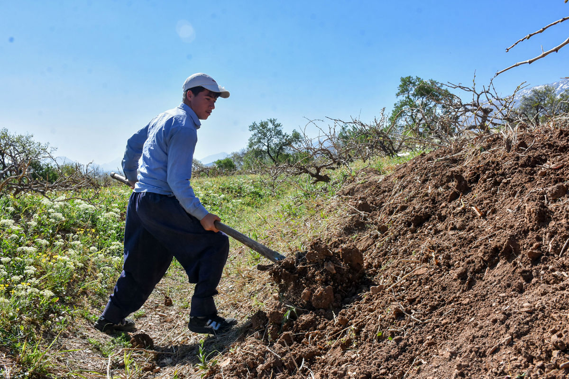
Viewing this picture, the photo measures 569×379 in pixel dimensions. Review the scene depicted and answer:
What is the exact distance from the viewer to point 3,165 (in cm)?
613

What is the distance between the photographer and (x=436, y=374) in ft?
5.47

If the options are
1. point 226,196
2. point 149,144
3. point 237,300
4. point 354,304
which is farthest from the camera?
point 226,196

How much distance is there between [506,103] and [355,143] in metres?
3.00

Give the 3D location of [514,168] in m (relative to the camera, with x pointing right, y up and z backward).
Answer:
(1.68, 0.15, -2.68)

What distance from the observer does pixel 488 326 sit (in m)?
1.73

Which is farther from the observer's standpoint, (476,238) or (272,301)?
(272,301)

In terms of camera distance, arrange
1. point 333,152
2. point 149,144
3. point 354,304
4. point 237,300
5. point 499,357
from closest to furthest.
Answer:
point 499,357, point 354,304, point 149,144, point 237,300, point 333,152

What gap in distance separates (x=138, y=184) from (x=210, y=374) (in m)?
1.61

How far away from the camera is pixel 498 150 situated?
3.02m

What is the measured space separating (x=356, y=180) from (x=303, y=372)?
3274mm

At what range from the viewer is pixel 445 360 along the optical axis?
1.71m

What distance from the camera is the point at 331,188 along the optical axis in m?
5.42

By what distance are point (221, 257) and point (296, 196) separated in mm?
3367

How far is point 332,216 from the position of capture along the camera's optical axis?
13.9ft

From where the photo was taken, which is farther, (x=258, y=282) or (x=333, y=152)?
(x=333, y=152)

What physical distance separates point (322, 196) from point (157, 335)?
285cm

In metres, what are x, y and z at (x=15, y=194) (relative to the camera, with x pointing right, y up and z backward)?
(-4.13, -0.08, -5.63)

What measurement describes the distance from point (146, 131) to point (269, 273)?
186 centimetres

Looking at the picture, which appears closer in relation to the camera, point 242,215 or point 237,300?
point 237,300

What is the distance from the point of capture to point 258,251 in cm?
299

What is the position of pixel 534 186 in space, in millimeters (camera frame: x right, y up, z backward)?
(1642, 20, -2406)

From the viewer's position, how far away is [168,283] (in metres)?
4.68
